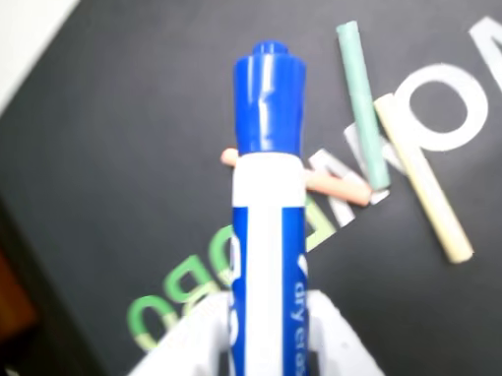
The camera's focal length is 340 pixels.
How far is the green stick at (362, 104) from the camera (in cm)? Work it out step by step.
Actual size ≈ 8.0 cm
Edge pixels: (345, 23), (380, 190)
Apparent size = √((380 − 345)² + (190 − 23)²) = 171 px
Depth = focal length × actual size ÷ apparent size = 340 × 8.0 ÷ 171 = 15.9 cm
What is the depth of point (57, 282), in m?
0.252
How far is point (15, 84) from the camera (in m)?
0.249
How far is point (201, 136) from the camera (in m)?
0.201
